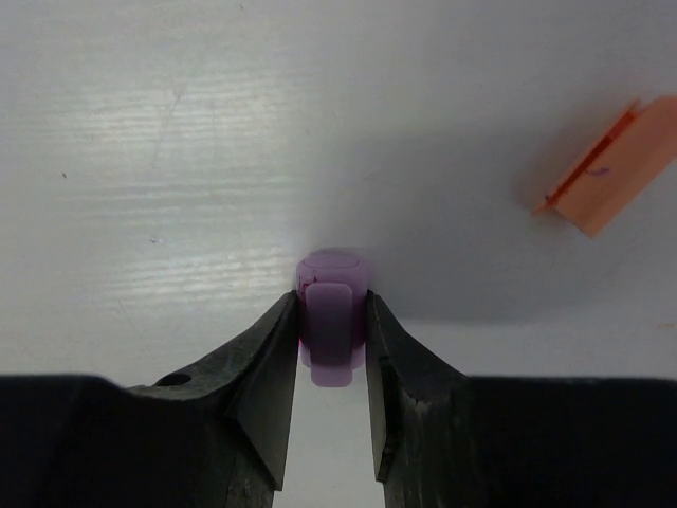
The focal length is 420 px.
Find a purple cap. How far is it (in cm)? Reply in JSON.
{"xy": [332, 277], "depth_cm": 13.3}
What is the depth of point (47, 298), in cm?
15.9
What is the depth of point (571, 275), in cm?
14.0
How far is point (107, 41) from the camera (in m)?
0.121
